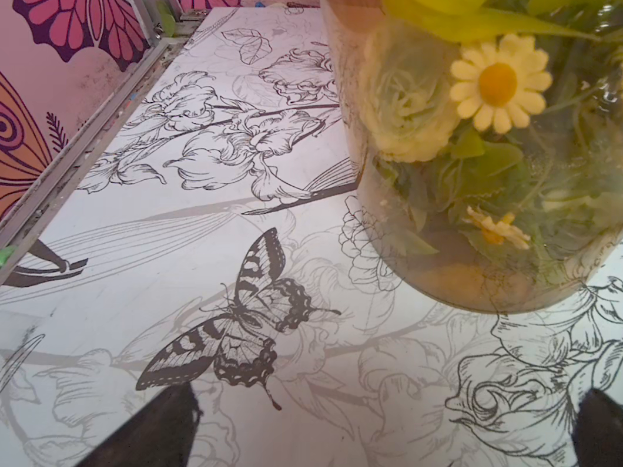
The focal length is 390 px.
1. From the camera's point of view, which is nearer: the spot at pixel (518, 195) or the spot at pixel (398, 446)?
1) the spot at pixel (518, 195)
2) the spot at pixel (398, 446)
1
2. Can you tell how far the spot at pixel (324, 265) is from the camera?
1) 8.6 inches
2) 17.0 inches
1
3. distance camera the spot at pixel (140, 34)
1) 17.3 inches
2) 12.3 inches
1
4. What is the Euclidean distance between the spot at pixel (188, 414) and the spot at pixel (154, 193)?
1) 23.2 inches
2) 7.6 inches
3) 11.0 inches
4) 16.0 inches
2
